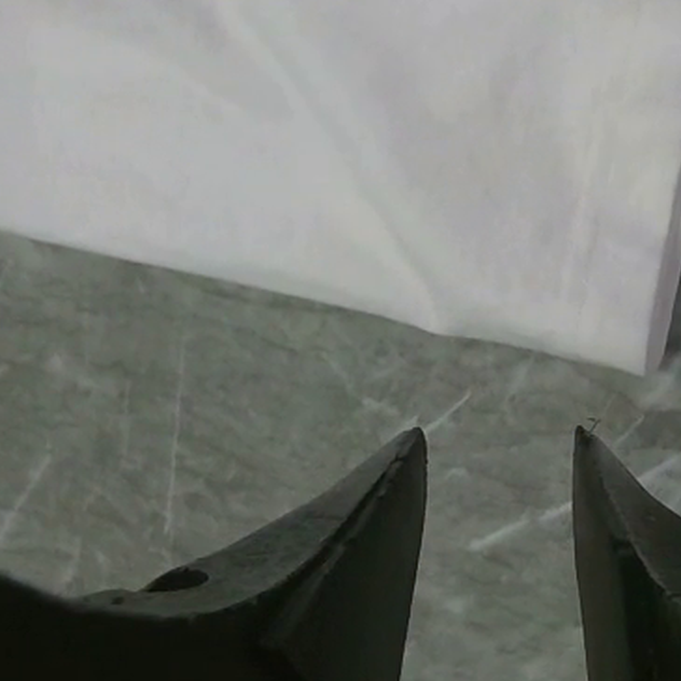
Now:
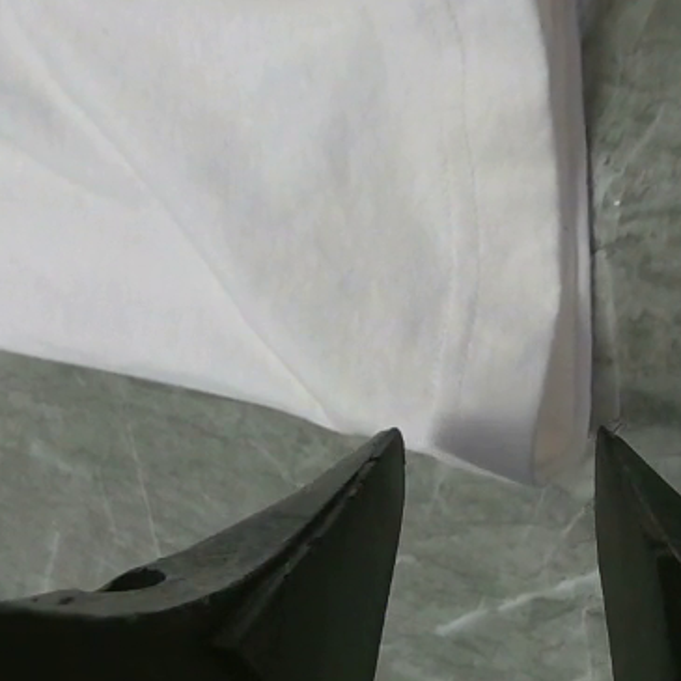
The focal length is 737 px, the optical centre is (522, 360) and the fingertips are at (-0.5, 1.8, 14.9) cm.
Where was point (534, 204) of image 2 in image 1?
[666, 143]
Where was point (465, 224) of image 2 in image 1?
[602, 156]
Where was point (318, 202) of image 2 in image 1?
[475, 124]
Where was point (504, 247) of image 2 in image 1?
[632, 176]
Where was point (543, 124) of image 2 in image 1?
out of view
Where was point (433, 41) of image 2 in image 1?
[613, 8]
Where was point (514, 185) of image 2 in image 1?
[652, 127]
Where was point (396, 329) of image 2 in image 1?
[531, 234]
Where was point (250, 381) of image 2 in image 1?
[359, 282]
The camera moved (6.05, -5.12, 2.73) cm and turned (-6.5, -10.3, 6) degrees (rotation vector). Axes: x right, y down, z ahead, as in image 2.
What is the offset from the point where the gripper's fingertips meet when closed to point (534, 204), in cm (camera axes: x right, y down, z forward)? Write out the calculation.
In image 1: (666, 143)
Lens distortion: small
Without the rotation = (666, 143) rotated by (6.5, 10.3, -6) degrees = (789, 11)
Disparity in x = 789 - 534 = 255 px
Pixels from centre = 789 - 522 = 267 px
Depth = (focal length * move right - pixels from centre * move ahead) / disparity = (737 * 6.05 - 267 * 2.73) / 255 = (4458.85 - 728.91) / 255 = 3729.94 / 255 = 14.6 cm
Right of the camera = (x - centre x) * depth / focal length = (534 - 522) * 14.6 / 737 = 0.2 cm
Down from the camera = (y - centre y) * depth / focal length = (204 - 360) * 14.6 / 737 = -3.1 cm
Offset = (right, down, depth) - fingertips = (0.2, -3.1, 14.6) - (-0.5, 1.8, 14.9) = (0.7, -4.9, -0.3) cm
Between the fingers? no
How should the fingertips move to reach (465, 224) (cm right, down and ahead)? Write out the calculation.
In image 1: (602, 156)
Lens distortion: small
Without the rotation = (602, 156) rotated by (6.5, 10.3, -6) degrees = (718, 38)
Disparity in x = 718 - 465 = 253 px
Pixels from centre = 718 - 522 = 196 px
Depth = (focal length * move right - pixels from centre * move ahead) / disparity = (737 * 6.05 - 196 * 2.73) / 253 = (4458.85 - 535.08) / 253 = 3923.77 / 253 = 15.5 cm
Right of the camera = (x - centre x) * depth / focal length = (465 - 522) * 15.5 / 737 = -1.2 cm
Down from the camera = (y - centre y) * depth / focal length = (224 - 360) * 15.5 / 737 = -2.9 cm
Offset = (right, down, depth) - fingertips = (-1.2, -2.9, 15.5) - (-0.5, 1.8, 14.9) = (-0.7, -4.7, 0.6) cm
Between the fingers? no
